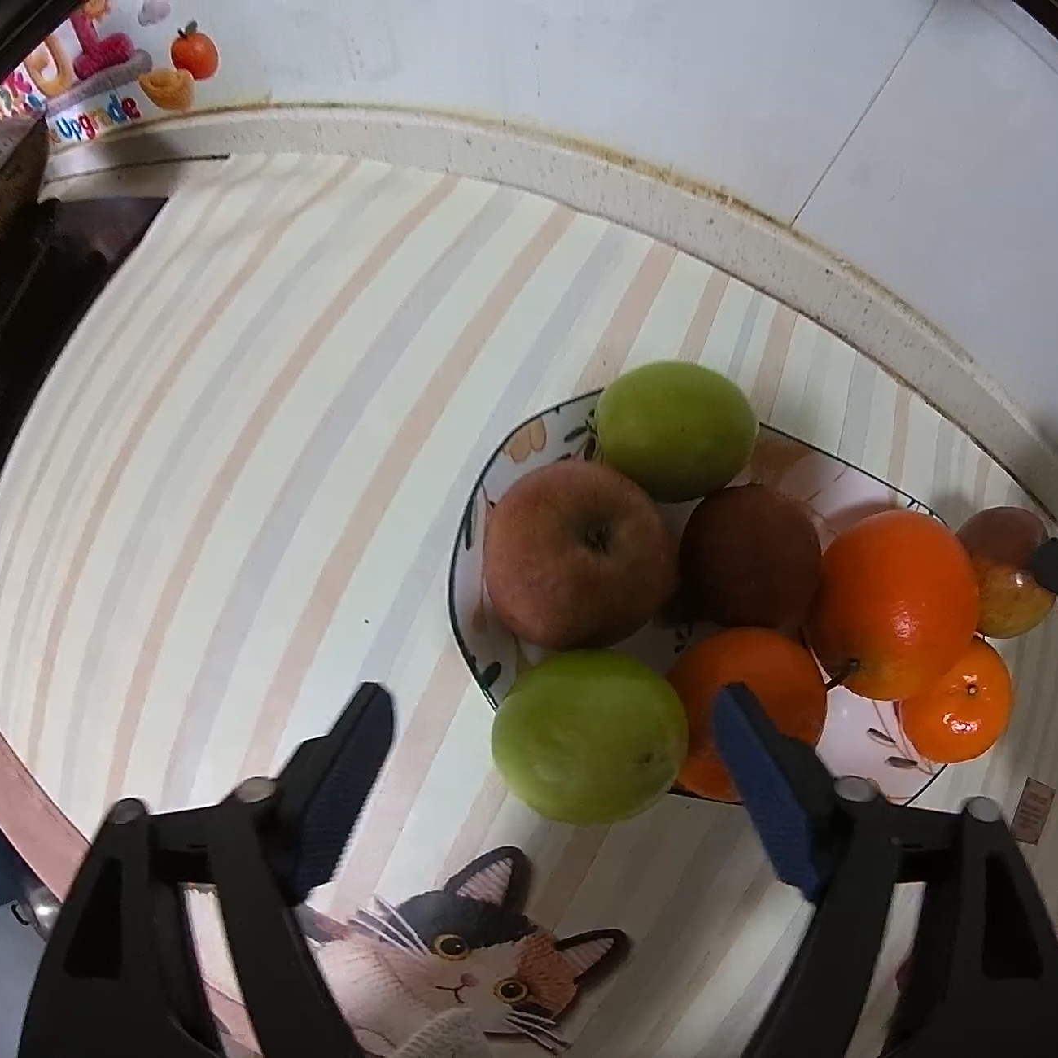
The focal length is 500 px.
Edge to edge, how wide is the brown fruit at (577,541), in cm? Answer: About 6 cm, judging by the image.
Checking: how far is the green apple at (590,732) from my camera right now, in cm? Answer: Somewhere near 12 cm.
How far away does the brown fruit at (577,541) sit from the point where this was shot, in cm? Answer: The depth is 14 cm.
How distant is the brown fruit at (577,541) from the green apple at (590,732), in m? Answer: Close to 0.05 m.
